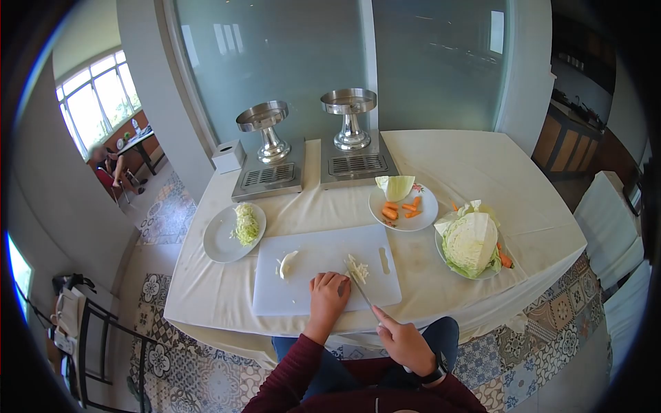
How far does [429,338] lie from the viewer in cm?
61.7

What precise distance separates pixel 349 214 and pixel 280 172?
0.306 m

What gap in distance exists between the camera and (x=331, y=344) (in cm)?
99.4

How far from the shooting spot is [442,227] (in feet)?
1.635

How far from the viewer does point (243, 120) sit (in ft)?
2.346

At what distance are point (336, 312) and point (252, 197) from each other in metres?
0.484

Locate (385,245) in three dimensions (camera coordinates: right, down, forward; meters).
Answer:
(0.133, 0.085, 0.530)

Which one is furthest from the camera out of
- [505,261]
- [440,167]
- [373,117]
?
[373,117]

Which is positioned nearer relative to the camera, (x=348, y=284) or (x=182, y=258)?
(x=348, y=284)

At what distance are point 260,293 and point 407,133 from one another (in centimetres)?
81.9

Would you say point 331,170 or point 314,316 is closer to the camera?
point 314,316

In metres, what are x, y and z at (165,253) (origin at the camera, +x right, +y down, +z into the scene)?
(-1.571, 0.388, 1.479)

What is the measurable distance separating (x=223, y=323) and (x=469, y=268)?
616mm

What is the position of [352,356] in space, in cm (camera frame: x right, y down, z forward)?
(9.8, 76.1, 92.6)

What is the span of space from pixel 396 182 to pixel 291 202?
34.1cm

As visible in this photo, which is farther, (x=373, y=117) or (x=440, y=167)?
(x=373, y=117)

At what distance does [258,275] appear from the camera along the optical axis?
50.7cm

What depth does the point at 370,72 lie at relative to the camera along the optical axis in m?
0.798

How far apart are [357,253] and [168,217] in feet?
7.719

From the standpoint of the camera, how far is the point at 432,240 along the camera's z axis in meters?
0.536

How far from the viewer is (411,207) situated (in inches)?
23.12

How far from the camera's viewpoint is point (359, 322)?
43.1 centimetres

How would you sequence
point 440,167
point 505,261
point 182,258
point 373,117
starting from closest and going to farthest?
point 505,261 < point 182,258 < point 440,167 < point 373,117
